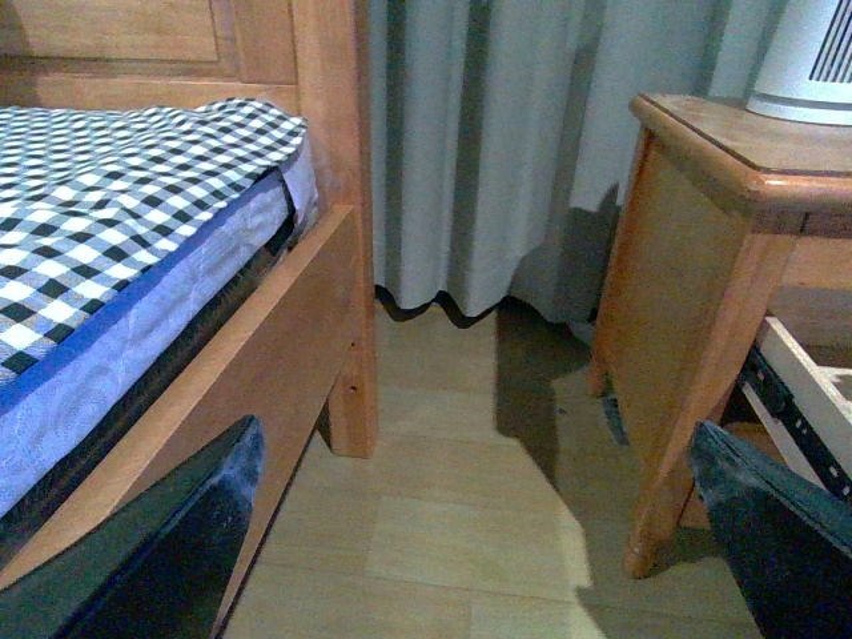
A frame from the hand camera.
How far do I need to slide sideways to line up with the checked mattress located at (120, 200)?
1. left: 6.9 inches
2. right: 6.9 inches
1
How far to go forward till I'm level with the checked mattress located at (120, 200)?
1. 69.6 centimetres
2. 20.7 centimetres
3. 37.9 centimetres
2
